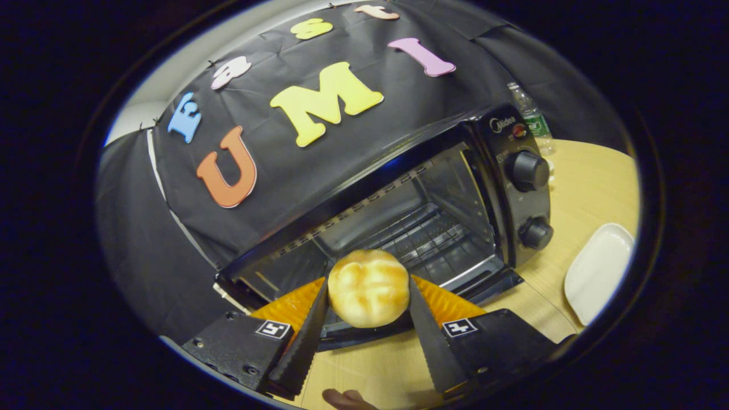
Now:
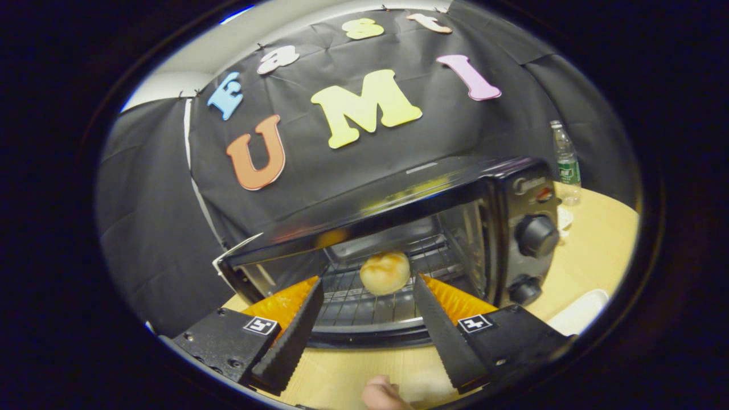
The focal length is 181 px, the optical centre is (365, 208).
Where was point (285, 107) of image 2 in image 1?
[245, 117]
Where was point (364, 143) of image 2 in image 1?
[332, 136]
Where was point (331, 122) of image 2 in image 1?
[294, 122]
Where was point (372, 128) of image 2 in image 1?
[337, 120]
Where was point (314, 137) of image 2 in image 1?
[280, 140]
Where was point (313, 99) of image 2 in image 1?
[272, 103]
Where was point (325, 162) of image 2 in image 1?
[297, 162]
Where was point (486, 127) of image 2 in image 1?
[447, 100]
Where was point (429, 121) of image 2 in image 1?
[392, 103]
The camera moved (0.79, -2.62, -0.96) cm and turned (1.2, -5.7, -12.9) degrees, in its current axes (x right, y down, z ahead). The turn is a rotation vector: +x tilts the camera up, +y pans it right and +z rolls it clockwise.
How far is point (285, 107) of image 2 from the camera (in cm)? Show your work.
Same point in image 1: (245, 117)
Lens distortion: too large to triangulate
Estimated depth ~ 57.7 cm
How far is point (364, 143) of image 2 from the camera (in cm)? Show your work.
Same point in image 1: (332, 136)
Lens distortion: too large to triangulate
Estimated depth ~ 58.5 cm
